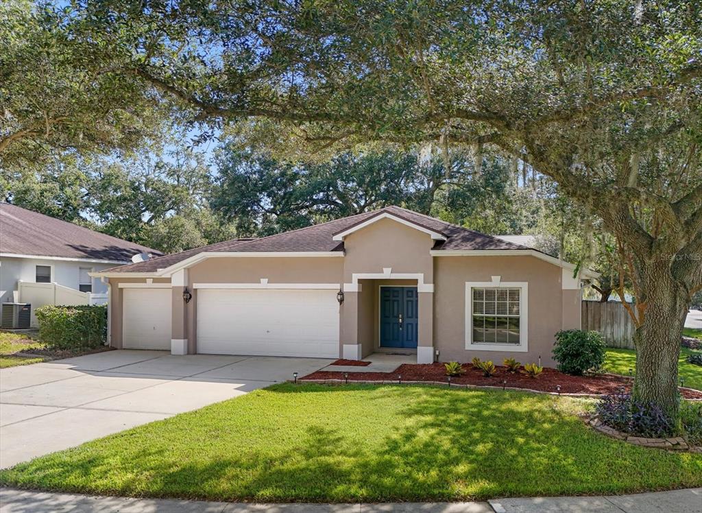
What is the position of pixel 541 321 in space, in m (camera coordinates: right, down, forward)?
(4.77, 1.64, 13.57)

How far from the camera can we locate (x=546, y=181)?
10414mm

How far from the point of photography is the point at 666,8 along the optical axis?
7.13 metres

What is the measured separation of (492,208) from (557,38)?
63.8ft

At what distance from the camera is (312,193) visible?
2858 centimetres

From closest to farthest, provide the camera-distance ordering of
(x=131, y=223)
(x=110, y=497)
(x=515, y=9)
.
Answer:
(x=110, y=497), (x=515, y=9), (x=131, y=223)

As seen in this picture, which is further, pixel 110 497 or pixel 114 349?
pixel 114 349

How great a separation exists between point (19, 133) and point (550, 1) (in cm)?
1042

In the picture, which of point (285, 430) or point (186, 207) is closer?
point (285, 430)

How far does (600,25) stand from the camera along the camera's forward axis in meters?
6.89

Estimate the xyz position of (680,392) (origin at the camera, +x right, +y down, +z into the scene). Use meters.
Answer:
(6.28, 2.59, 10.31)

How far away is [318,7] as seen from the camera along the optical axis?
6.84 meters

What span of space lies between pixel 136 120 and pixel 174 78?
381 cm

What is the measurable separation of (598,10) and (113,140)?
9883mm

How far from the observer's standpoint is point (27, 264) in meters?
20.8

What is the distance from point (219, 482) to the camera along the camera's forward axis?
5.60m

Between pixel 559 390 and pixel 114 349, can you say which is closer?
pixel 559 390

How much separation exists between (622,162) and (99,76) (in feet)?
26.2

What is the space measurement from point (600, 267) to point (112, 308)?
15.2 metres

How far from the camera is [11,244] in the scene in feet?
66.1

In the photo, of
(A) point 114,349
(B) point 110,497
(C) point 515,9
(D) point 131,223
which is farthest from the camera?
(D) point 131,223

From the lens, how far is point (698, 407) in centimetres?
809

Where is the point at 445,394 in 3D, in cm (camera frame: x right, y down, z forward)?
(171, 250, 983)
